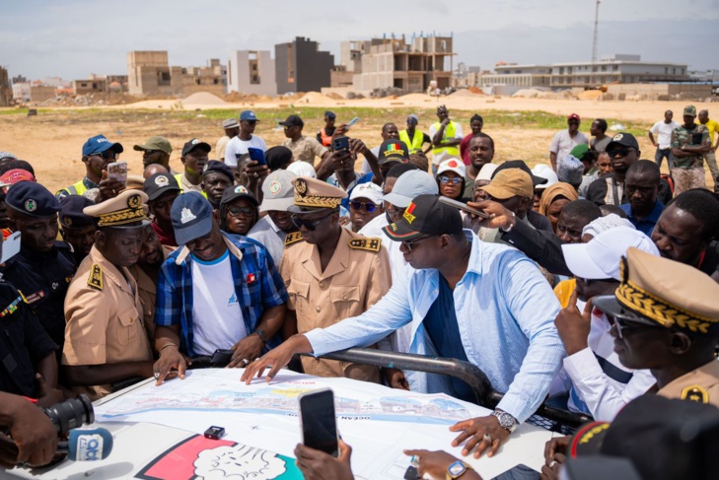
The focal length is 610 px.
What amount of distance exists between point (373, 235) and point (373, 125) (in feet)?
85.9

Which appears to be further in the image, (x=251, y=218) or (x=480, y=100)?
(x=480, y=100)

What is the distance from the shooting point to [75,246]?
4.11 metres

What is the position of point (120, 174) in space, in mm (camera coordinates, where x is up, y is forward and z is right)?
(591, 5559, -2166)

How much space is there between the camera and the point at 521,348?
120 inches

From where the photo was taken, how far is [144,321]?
3730 mm

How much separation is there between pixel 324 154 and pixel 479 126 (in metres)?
4.39

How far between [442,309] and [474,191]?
7.30 ft

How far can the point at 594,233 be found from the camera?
3676 mm

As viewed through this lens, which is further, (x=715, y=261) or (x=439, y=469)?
(x=715, y=261)

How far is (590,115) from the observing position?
115 feet

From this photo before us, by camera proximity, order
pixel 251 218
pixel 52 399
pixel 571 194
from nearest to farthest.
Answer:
1. pixel 52 399
2. pixel 251 218
3. pixel 571 194

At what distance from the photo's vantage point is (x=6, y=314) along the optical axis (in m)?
2.85

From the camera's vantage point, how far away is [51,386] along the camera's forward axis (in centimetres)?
311

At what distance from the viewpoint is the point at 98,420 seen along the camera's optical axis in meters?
2.64

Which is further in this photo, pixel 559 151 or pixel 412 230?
pixel 559 151

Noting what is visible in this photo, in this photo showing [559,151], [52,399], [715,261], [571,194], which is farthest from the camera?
[559,151]

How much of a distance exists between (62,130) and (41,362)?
102ft

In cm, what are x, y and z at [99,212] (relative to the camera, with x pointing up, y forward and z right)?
(15, 340, -145)

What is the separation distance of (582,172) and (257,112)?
1347 inches

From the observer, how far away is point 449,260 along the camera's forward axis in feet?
10.3

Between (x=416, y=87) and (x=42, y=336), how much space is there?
74.5 meters

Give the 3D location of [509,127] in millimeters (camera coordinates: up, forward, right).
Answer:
(5354, 29172, 7139)
